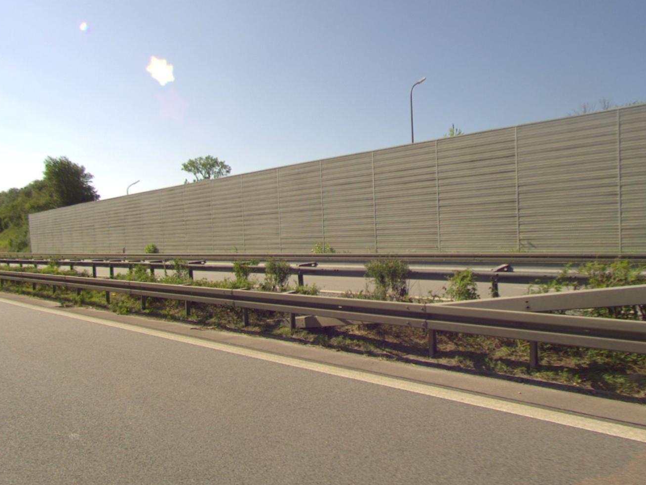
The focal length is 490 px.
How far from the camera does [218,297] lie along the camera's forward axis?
9.15m

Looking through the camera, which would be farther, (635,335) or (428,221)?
(428,221)

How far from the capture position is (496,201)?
73.5ft

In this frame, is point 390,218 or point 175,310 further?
point 390,218

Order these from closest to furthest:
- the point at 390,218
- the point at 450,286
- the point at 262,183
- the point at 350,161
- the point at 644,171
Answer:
the point at 450,286, the point at 644,171, the point at 390,218, the point at 350,161, the point at 262,183

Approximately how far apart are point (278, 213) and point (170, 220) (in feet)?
46.9

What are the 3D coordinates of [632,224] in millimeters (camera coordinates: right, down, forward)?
(11971, -673, 18766)

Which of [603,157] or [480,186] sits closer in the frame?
[603,157]

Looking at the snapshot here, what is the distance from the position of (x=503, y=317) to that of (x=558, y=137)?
17801 millimetres

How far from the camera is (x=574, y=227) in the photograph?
20.2 metres

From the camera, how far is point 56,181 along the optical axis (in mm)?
80814

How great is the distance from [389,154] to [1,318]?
64.2 feet

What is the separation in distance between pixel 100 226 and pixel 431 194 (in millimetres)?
41443

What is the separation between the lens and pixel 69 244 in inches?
2435

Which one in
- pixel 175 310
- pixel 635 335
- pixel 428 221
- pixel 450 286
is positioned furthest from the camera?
pixel 428 221

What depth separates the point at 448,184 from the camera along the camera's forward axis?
946 inches

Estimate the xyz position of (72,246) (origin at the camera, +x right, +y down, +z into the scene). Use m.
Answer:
(-30.66, 0.50, 60.99)

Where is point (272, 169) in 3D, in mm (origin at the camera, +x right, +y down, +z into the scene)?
(-3381, -4741, 32973)

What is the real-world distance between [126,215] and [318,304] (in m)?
46.0

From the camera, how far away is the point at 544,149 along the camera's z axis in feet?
68.5

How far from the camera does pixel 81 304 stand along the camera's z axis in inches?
552

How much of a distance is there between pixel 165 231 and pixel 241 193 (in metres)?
11.6

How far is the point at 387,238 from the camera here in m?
26.7
